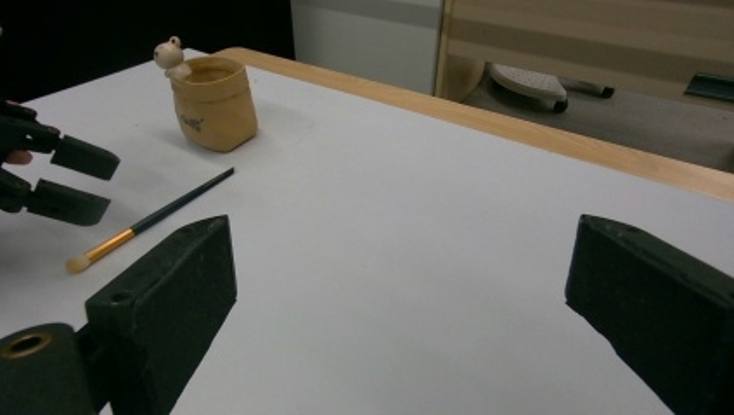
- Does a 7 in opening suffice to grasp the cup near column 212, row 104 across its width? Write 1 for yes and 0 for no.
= 1
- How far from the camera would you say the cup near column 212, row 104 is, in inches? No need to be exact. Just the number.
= 14
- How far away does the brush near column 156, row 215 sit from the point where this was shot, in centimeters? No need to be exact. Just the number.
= 31
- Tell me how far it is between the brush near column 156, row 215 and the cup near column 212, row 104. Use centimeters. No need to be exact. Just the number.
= 12
